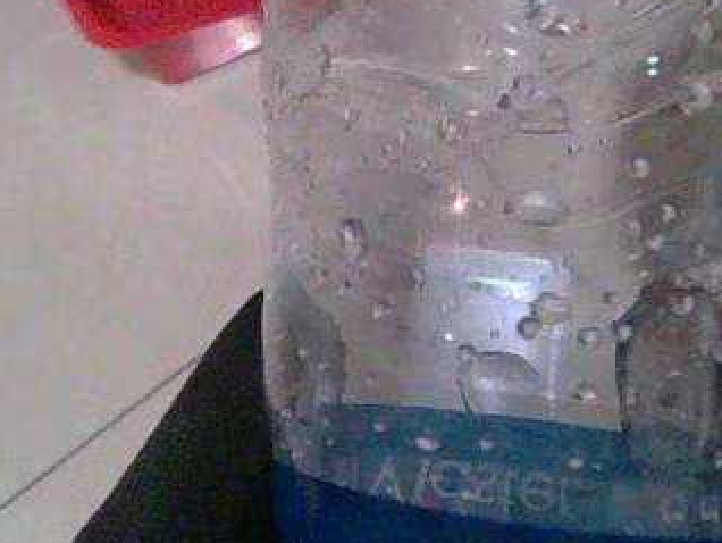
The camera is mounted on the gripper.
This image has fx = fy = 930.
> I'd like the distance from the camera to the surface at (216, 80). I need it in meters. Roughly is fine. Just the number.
0.68
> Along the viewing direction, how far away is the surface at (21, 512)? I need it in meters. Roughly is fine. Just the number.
0.64
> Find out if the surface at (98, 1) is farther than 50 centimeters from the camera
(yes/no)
yes
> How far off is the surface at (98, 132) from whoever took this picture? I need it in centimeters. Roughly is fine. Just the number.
68
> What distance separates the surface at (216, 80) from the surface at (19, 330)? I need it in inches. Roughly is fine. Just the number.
9
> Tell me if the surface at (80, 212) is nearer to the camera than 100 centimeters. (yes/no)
yes
